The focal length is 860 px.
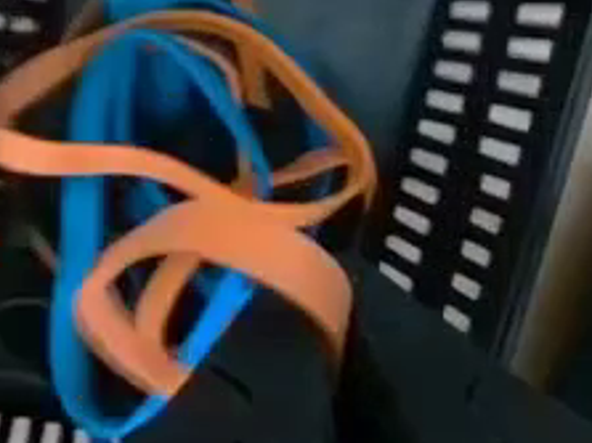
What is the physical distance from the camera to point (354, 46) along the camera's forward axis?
199 mm

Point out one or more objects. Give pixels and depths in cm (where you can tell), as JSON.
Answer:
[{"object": "black basket", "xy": [468, 19], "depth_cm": 19.0}, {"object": "orange rubber band", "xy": [293, 282]}]

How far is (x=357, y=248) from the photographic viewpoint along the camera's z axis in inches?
8.23

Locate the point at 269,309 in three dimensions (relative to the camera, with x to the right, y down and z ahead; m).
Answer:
(-0.003, 0.009, 0.087)

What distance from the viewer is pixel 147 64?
170mm

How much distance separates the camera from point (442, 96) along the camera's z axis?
0.635 feet

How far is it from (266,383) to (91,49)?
111 millimetres

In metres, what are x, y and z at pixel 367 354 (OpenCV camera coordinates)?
(0.007, 0.012, 0.083)

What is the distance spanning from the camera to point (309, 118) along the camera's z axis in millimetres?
188

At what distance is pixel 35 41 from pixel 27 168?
0.040m

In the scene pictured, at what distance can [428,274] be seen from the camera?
188mm

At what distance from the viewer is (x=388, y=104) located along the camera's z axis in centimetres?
20.4

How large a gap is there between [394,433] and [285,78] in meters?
0.113

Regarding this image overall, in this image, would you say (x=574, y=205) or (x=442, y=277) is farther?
(x=574, y=205)

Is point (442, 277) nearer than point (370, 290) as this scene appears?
No

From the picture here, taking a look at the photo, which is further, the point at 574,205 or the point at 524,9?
the point at 574,205

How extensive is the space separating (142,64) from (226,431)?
0.386 feet

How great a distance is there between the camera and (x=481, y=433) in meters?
0.066
